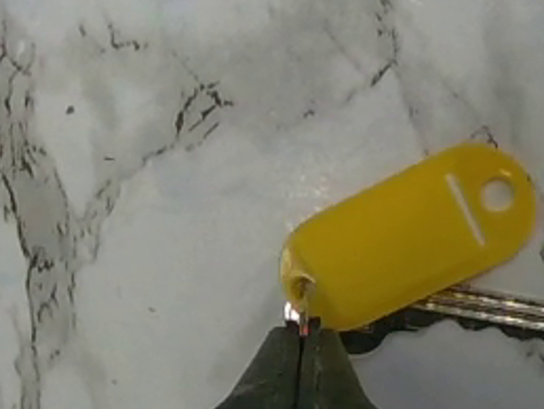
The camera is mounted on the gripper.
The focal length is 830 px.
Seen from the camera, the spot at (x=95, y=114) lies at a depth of 16.7 cm.
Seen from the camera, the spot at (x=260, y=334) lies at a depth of 16.4 cm.
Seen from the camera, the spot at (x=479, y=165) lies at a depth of 14.3 cm.
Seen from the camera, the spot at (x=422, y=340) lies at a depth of 15.4 cm.
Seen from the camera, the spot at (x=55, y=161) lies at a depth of 17.2 cm.
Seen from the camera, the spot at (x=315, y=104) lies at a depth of 15.2 cm.
